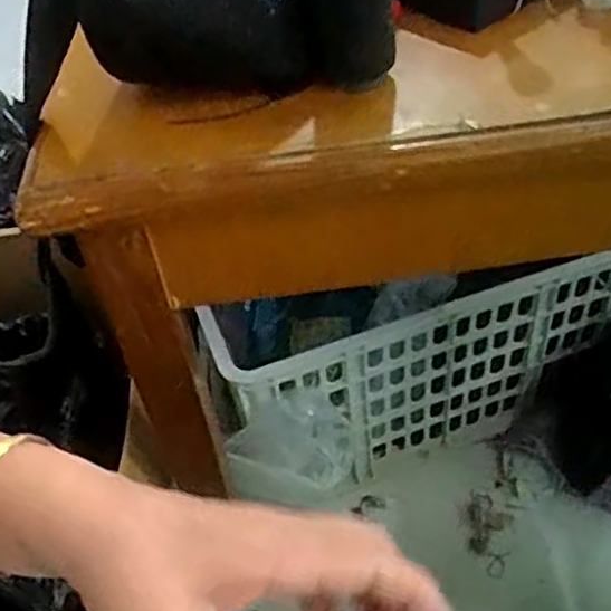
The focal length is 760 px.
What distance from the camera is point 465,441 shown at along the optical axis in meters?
0.944

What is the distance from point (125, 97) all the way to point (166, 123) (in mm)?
29

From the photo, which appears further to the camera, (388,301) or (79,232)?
(388,301)

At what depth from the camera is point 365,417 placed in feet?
2.750

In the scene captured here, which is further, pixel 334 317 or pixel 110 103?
pixel 334 317

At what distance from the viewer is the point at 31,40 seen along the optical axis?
443 millimetres

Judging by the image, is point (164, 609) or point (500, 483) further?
point (500, 483)

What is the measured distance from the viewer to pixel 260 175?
1.460ft

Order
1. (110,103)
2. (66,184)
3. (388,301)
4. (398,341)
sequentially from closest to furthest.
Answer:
(66,184), (110,103), (398,341), (388,301)

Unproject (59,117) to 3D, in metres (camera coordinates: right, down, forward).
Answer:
(-0.163, -0.125, 0.518)

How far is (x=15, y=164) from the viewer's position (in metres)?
1.313

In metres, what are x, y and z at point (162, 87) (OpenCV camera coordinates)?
(-0.085, -0.130, 0.464)

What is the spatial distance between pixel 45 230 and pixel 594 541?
28.06 inches

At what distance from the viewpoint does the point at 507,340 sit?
847 mm

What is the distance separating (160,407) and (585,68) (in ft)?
1.269

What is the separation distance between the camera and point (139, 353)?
1.812 ft

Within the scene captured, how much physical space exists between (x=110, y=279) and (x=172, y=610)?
10.95 inches

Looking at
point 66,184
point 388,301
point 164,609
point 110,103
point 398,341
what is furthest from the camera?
point 388,301

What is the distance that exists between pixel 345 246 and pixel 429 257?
62mm

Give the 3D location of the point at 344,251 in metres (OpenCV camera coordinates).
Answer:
(0.025, -0.034, 0.487)

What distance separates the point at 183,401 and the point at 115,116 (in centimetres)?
21.5

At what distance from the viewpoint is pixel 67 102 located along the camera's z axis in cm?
50.0

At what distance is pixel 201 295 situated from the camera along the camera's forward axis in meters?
0.515
